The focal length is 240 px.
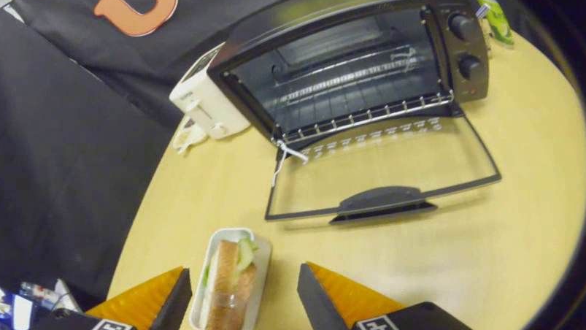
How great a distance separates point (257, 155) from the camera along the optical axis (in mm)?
408

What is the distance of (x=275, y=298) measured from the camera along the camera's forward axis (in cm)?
22.8

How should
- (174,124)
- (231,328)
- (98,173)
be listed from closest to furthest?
(231,328)
(98,173)
(174,124)

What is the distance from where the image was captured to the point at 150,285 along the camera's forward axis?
94mm

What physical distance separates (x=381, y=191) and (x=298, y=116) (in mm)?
185

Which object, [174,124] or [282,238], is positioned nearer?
[282,238]

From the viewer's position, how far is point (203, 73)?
367 mm

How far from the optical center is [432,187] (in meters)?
0.231

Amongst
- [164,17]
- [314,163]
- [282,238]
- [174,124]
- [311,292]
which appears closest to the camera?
[311,292]

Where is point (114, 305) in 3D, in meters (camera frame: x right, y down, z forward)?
(-0.078, 0.074, 0.067)

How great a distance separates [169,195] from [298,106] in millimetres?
347

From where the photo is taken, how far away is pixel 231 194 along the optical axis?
374mm

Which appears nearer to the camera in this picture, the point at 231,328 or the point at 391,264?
the point at 231,328

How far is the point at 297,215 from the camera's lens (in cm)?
26.1

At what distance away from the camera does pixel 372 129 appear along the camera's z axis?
12.75 inches

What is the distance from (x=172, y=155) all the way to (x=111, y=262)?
2.060 ft

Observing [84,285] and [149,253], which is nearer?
[149,253]

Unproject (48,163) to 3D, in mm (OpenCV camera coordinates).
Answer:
(-878, -30, 527)

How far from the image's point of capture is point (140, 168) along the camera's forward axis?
32.91 inches

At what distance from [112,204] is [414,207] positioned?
980 millimetres

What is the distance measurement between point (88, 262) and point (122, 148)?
1.865 feet

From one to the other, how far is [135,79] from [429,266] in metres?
1.016

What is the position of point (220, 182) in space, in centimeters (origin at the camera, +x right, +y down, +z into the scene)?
(-12.7, 3.4, 40.8)
